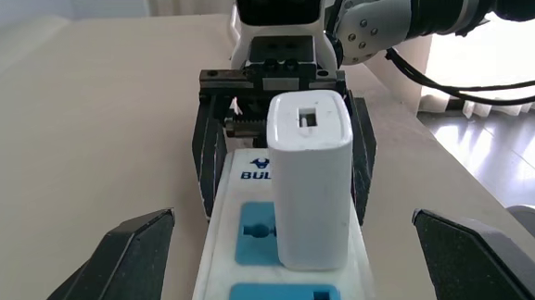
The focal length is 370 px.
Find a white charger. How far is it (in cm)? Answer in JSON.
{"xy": [309, 124], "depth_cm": 11.4}
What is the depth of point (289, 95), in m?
0.127
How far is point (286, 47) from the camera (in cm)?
19.1
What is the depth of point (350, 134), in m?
0.103
